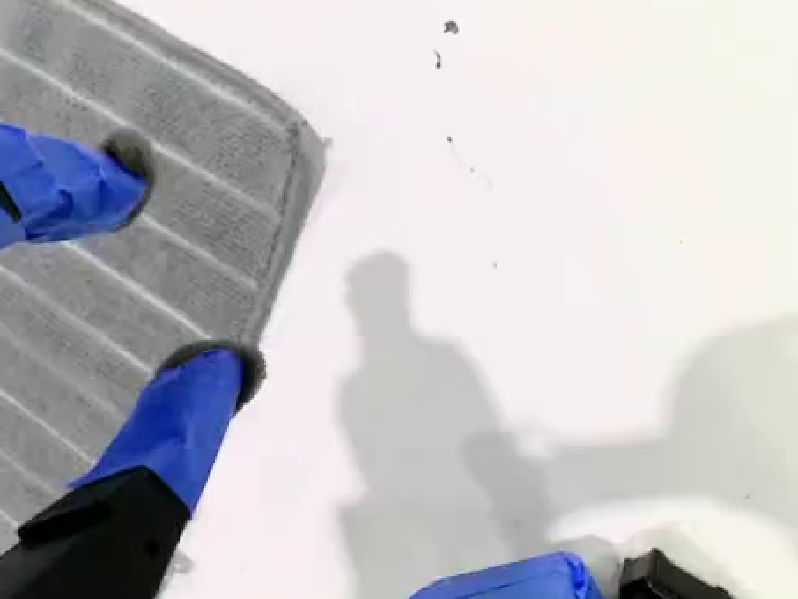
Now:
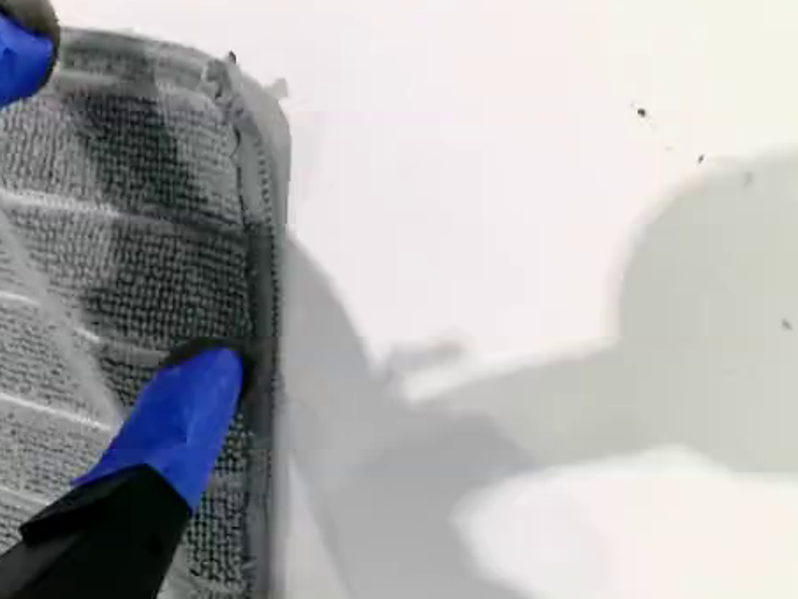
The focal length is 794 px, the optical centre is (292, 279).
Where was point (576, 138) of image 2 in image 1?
[454, 196]
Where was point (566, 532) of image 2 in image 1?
[400, 435]
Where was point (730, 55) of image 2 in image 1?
[541, 170]
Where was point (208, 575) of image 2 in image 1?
hidden
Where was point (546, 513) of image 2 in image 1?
[391, 421]
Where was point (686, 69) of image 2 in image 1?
[518, 172]
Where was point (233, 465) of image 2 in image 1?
hidden
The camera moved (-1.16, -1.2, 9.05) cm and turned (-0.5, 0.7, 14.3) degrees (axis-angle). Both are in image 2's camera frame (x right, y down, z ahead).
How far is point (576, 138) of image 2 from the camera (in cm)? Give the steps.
Match in image 1: (454, 196)
Lens distortion: small
Without the rotation = (454, 196) rotated by (0.5, -0.7, -14.3) degrees = (418, 153)
Parallax in x = 418 − 576 = -158 px
Pixels from centre = 418 − 292 = 126 px
Depth = (focal length × move right − pixels from centre × move ahead) / parallax = (794 × (-1.16) − 126 × 9.05) / (-158) = (-921.04 − 1140.3) / (-158) = -2061.34 / (-158) = 13.0 cm
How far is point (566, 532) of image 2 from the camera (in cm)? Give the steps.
Match in image 1: (400, 435)
Lens distortion: small
Without the rotation = (400, 435) rotated by (0.5, -0.7, -14.3) degrees = (424, 397)
Parallax in x = 424 − 566 = -142 px
Pixels from centre = 424 − 292 = 132 px
Depth = (focal length × move right − pixels from centre × move ahead) / parallax = (794 × (-1.16) − 132 × 9.05) / (-142) = (-921.04 − 1194.6) / (-142) = -2115.64 / (-142) = 14.9 cm
